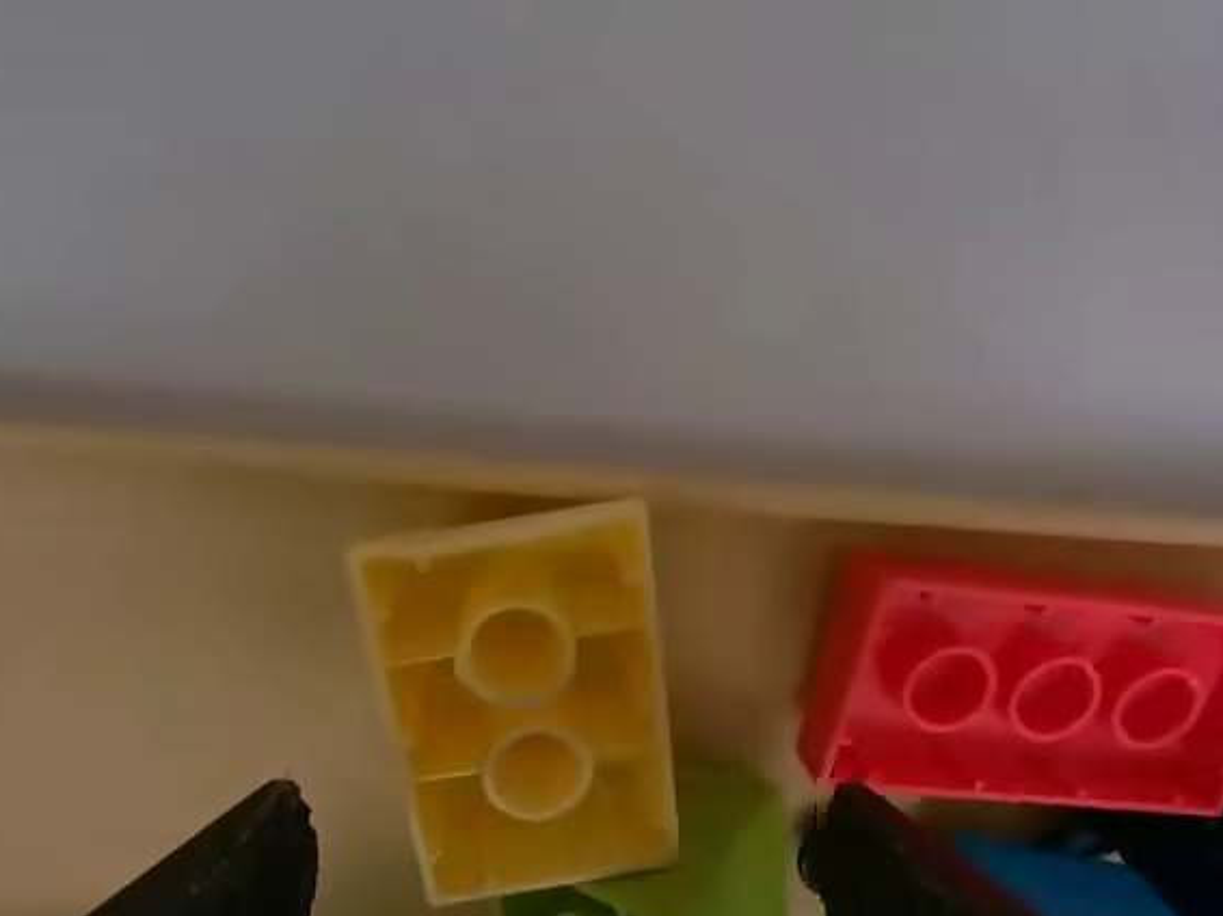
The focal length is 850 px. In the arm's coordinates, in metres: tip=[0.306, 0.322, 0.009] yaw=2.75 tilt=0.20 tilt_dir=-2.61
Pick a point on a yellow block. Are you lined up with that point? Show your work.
Yellow block: at (530, 703)
Where the gripper would land: (556, 797)
Gap right in the image ≈ -0.003 m
Gap up in the image ≈ 0.013 m
Image right, in the arm's axes = (cos(yaw), sin(yaw)) = (cos(2.75), sin(2.75)) = (-0.924, 0.382)
Image up, in the arm's axes = (-sin(yaw), cos(yaw)) = (-0.382, -0.924)
Move = gap right × image right + gap up × image up = -0.003 × (-0.924, 0.382) + 0.013 × (-0.382, -0.924) = (-0.002, -0.013) m
Target = tip + move = (0.306, 0.322) + (-0.002, -0.013) = (0.304, 0.309) m
Length of the move = √((-0.002)² + (-0.013)²) = 0.013 m
Lined up (within 0.02 m)? 0.013 < 0.02, so yes
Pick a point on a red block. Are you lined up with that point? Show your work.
Red block: at (1038, 681)
Where the gripper would land: (556, 797)
Gap right in the image ≈ 0.068 m
Gap up in the image ≈ 0.005 m
Image right, in the arm's axes = (cos(yaw), sin(yaw)) = (cos(2.75), sin(2.75)) = (-0.924, 0.382)
Image up, in the arm's axes = (-sin(yaw), cos(yaw)) = (-0.382, -0.924)
Move = gap right × image right + gap up × image up = 0.068 × (-0.924, 0.382) + 0.005 × (-0.382, -0.924) = (-0.065, 0.021) m
Target = tip + move = (0.306, 0.322) + (-0.065, 0.021) = (0.241, 0.343) m
Length of the move = √((-0.065)² + 0.021²) = 0.068 m
Lined up (within 0.02 m)? 0.068 ≥ 0.02, so no
